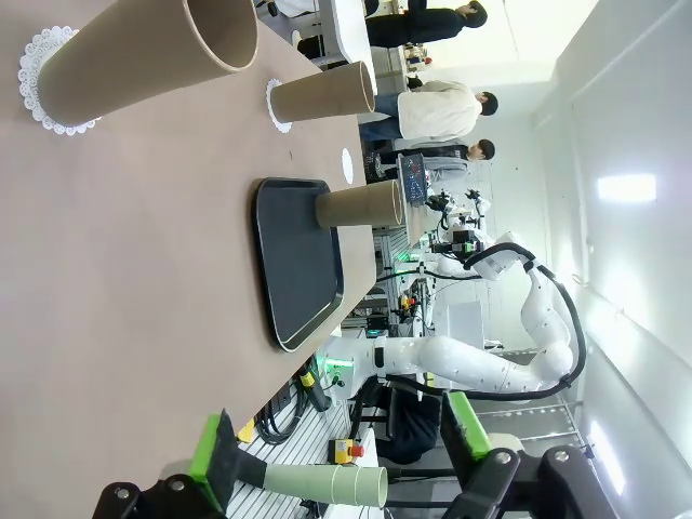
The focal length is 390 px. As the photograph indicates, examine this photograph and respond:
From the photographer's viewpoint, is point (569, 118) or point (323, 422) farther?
point (569, 118)

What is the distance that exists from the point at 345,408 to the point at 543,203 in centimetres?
412.0

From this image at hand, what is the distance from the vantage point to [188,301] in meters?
0.381

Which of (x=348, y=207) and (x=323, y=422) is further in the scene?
(x=323, y=422)

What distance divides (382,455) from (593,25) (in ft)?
13.611

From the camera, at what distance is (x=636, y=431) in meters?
2.275

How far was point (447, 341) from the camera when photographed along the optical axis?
1.002 m

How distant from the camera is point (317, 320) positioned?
0.695 m

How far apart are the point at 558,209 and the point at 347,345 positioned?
3.996 meters

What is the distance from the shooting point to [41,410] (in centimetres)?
20.0

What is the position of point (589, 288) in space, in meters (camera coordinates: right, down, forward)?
(2.454, 0.233, 3.401)

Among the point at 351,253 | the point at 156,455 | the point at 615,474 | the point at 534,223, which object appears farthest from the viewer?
the point at 534,223

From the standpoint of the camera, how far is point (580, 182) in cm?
341.2

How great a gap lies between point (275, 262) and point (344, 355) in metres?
0.592

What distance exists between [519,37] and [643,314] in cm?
311.6

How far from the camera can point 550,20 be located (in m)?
3.247

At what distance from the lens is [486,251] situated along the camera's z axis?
1059 millimetres

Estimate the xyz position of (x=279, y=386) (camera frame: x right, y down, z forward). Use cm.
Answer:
(-9.6, 17.8, 55.1)

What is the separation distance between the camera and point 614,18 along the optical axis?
6.604ft

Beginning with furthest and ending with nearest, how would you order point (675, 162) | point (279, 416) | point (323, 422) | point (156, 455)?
point (675, 162)
point (323, 422)
point (279, 416)
point (156, 455)

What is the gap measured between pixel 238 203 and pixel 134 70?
1.004 ft

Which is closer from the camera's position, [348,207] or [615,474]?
[348,207]

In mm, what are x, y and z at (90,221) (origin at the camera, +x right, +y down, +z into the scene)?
(-203, -35, 265)
